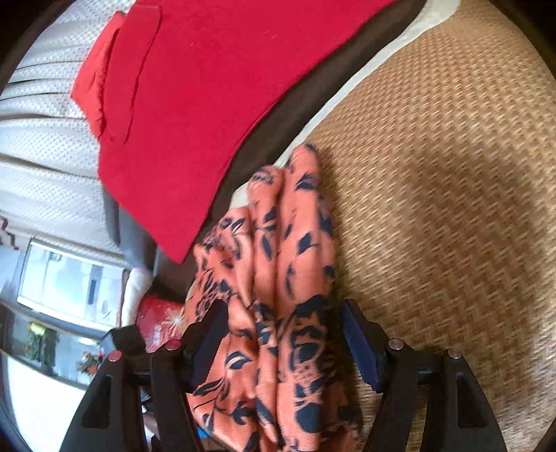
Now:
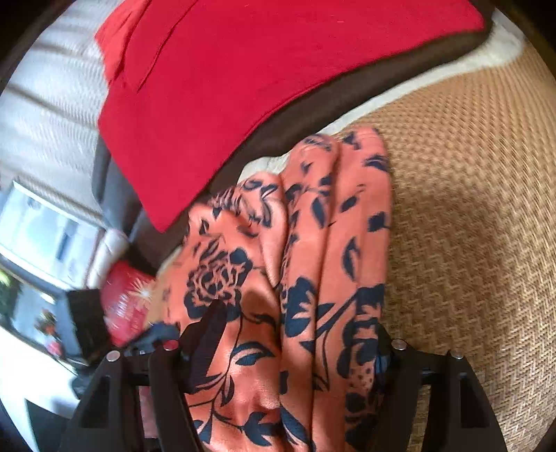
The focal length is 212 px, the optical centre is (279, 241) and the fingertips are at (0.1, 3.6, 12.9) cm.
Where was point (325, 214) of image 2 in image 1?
[271, 246]
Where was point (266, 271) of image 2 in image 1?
[240, 295]
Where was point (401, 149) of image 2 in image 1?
[343, 156]
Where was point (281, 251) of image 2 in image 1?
[251, 277]
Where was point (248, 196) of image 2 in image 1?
[224, 233]
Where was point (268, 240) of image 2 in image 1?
[240, 269]
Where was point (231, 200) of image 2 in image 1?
[216, 237]
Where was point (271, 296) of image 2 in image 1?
[246, 314]
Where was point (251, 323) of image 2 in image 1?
[236, 337]
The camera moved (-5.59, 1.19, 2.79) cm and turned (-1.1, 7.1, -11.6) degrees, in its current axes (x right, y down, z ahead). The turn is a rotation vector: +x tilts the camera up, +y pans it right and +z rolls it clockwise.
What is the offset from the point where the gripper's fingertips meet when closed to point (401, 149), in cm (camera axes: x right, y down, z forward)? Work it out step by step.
In image 1: (343, 156)
Lens distortion: too large to triangulate
Depth ~ 15.0 cm
Right of the camera ~ 10.6 cm
Down from the camera ~ -8.0 cm
Offset = (right, down, depth) - fingertips = (10.6, -8.0, 15.0) - (0.1, 3.6, 12.9) = (10.5, -11.6, 2.1) cm
Between the fingers? no
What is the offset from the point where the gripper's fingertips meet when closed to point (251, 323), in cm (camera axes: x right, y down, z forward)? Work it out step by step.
In image 1: (236, 337)
Lens distortion: too large to triangulate
Depth ~ 11.7 cm
Right of the camera ~ -1.6 cm
Down from the camera ~ 4.8 cm
Offset = (right, down, depth) - fingertips = (-1.6, 4.8, 11.7) - (0.1, 3.6, 12.9) = (-1.7, 1.2, -1.2) cm
Between the fingers? yes
